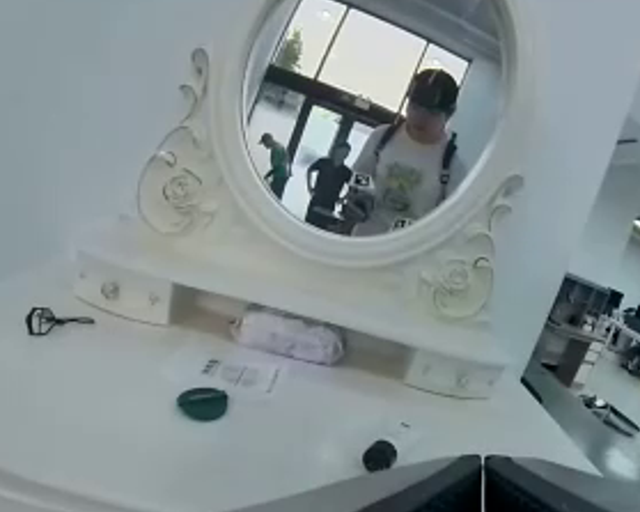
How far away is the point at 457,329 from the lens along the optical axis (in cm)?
61.4

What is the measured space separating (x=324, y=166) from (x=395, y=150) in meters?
0.13

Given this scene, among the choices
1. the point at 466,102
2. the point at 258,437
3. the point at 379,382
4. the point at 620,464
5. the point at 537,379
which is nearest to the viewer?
the point at 258,437

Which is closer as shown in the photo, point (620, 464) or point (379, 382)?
point (379, 382)

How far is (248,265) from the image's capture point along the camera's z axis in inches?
25.31

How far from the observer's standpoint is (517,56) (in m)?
0.54

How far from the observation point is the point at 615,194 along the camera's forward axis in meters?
2.88

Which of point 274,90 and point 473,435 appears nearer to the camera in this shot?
point 473,435

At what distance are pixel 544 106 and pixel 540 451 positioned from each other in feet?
2.11

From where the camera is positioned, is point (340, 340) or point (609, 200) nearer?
point (340, 340)

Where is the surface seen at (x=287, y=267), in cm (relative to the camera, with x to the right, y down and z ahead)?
(-5.6, 1.9, 63.4)

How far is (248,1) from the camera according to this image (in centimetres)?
56.3

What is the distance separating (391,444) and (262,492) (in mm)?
142

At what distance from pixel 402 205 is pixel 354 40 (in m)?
0.32

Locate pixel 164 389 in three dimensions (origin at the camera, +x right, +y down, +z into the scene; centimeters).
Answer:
(-19.4, 15.0, 42.0)

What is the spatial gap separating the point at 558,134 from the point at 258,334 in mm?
670

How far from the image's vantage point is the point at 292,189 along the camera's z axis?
0.64 meters

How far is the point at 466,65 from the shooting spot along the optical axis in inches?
23.12

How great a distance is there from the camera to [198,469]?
0.32m

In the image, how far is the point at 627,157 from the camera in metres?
2.42

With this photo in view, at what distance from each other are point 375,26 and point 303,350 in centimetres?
57.9

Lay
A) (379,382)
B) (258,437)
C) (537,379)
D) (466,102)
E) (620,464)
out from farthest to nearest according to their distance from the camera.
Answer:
(537,379), (620,464), (466,102), (379,382), (258,437)

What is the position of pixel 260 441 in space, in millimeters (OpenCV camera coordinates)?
(-76, 196, 367)
